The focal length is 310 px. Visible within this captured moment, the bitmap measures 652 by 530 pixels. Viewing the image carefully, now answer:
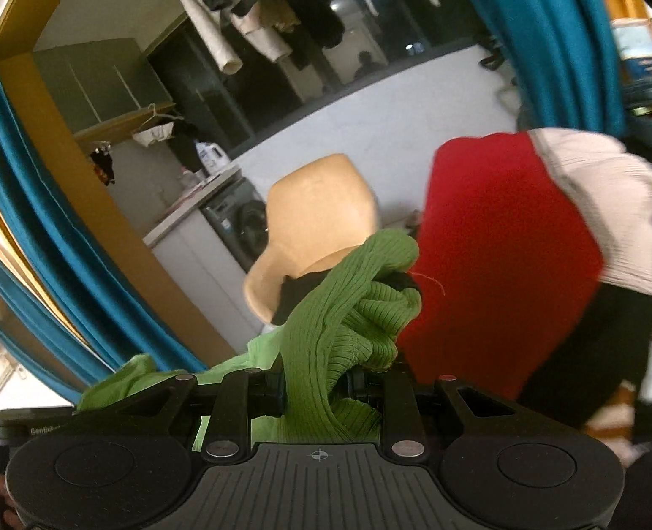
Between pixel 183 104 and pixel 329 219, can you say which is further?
pixel 183 104

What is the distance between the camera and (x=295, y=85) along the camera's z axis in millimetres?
1862

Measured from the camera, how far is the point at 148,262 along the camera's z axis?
1285 millimetres

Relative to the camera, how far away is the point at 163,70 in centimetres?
186.8

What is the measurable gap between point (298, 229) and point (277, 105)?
119.8 cm

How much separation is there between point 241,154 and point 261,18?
3.423 feet

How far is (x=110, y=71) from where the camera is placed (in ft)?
4.847

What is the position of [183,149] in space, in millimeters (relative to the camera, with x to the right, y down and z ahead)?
(-1049, -873, 2074)

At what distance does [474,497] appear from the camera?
0.125ft

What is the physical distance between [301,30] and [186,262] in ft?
5.411

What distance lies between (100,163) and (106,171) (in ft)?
0.186

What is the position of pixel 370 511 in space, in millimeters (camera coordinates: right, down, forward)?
(8, 39, 38)

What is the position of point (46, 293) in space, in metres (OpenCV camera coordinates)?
(-1.371, 0.119, 1.089)

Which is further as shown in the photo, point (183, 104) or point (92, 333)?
point (183, 104)

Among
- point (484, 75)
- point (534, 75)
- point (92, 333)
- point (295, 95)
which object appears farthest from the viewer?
point (295, 95)

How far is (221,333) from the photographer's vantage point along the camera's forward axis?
5.228 ft

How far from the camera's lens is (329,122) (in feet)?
6.316

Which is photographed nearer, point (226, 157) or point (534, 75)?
point (534, 75)

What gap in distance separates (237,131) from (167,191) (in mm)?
655

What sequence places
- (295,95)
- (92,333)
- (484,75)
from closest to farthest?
(92,333)
(484,75)
(295,95)

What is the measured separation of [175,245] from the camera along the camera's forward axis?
151.2cm

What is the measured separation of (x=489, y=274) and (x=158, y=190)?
81.14 inches

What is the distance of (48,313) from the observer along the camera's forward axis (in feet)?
4.141
